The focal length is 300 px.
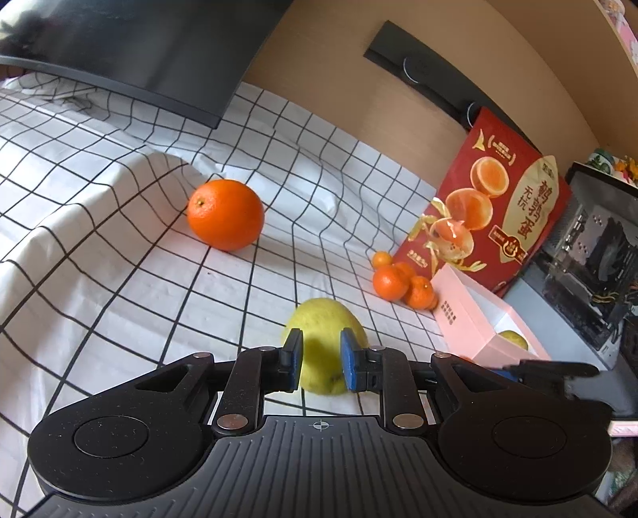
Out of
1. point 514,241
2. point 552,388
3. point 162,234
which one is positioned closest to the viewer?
point 552,388

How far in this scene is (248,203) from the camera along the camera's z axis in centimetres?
26.8

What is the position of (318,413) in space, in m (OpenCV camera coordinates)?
(-0.001, 0.101, 0.181)

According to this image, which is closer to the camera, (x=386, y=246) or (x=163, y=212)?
(x=163, y=212)

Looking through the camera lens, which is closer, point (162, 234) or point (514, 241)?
point (162, 234)

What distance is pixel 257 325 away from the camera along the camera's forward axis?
0.744 feet

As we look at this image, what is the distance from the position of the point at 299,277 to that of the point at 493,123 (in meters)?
0.442

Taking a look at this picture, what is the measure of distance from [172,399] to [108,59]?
0.447m

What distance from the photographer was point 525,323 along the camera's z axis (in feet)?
1.476

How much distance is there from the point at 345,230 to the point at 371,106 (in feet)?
0.747

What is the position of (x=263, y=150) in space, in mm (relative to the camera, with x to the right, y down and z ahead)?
(-87, -174, 435)

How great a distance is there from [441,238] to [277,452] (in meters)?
0.509

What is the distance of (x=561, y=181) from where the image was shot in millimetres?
444

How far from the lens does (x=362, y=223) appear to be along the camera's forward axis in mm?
502

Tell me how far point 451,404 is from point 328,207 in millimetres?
410

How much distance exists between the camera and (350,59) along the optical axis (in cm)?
42.6

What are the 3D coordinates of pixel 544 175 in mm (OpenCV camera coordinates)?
(436, -168, 440)

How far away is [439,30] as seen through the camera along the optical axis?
0.395m

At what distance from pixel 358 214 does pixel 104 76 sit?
462 millimetres

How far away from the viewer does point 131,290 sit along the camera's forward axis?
7.13 inches

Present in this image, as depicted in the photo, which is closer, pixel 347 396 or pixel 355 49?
pixel 347 396

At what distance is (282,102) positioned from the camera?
45.0 cm

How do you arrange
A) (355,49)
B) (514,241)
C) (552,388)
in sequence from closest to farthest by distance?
(552,388) → (355,49) → (514,241)
